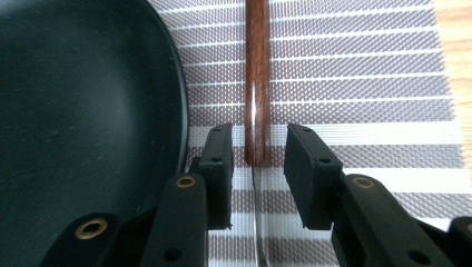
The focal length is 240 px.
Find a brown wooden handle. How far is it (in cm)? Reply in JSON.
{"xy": [256, 57], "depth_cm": 13.0}
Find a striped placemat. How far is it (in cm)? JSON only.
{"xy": [361, 72], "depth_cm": 12.6}
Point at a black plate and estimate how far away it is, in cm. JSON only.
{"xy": [84, 111], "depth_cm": 13.6}
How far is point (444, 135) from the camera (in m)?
0.115
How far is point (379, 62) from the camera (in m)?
0.126
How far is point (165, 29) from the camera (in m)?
0.118
